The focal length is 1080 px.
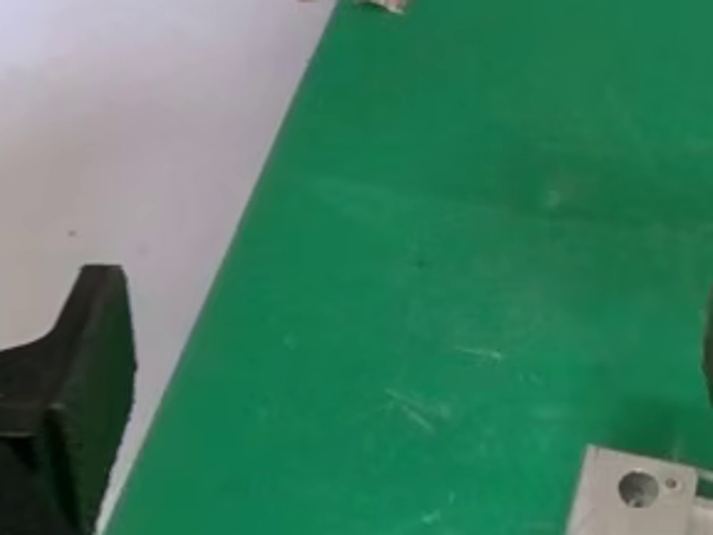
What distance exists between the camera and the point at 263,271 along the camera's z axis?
299 mm

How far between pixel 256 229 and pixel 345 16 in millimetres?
87

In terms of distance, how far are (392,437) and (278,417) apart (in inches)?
1.18

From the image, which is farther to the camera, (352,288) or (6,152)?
(6,152)

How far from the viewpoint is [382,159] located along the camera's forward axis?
313 millimetres

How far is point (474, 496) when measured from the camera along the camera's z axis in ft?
0.824

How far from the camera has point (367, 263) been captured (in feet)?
0.961

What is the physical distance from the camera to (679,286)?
271 millimetres

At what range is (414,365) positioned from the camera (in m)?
0.273

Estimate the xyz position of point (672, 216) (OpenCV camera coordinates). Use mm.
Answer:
(83, -13, 284)

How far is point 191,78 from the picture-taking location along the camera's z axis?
1.672 ft

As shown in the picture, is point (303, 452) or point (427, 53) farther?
point (427, 53)

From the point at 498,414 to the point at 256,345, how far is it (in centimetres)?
6.7

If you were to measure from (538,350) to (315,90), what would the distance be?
0.116 meters

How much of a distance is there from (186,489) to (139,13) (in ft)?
1.115

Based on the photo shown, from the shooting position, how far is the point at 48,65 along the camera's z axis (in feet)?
1.766

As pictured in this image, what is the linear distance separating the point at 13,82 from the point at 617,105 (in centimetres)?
33.9

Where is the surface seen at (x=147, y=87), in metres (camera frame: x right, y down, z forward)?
(-0.100, -0.086, 0.513)

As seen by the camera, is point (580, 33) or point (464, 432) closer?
point (464, 432)

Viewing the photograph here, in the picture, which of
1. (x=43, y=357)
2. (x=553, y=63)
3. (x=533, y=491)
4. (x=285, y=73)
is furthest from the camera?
(x=285, y=73)

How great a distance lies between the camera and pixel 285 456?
266 mm

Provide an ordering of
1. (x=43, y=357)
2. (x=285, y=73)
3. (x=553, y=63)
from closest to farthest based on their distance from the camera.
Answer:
(x=43, y=357), (x=553, y=63), (x=285, y=73)

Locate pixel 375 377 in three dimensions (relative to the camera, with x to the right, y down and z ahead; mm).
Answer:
(5, 28, 273)
